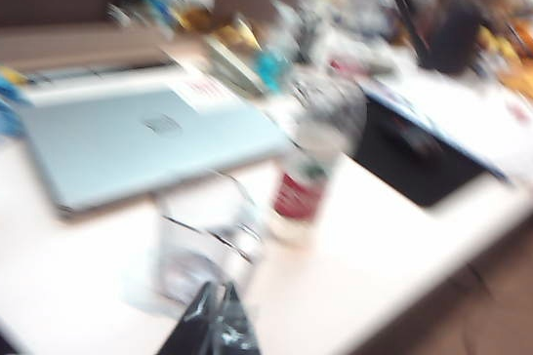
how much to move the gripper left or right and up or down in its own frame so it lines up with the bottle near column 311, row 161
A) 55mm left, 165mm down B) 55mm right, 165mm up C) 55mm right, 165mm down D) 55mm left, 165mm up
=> C) 55mm right, 165mm down
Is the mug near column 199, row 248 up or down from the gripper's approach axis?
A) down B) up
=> A) down
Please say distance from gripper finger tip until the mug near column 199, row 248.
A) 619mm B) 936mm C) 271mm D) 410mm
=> C) 271mm
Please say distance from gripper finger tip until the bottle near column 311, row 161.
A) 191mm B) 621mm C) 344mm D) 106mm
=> C) 344mm
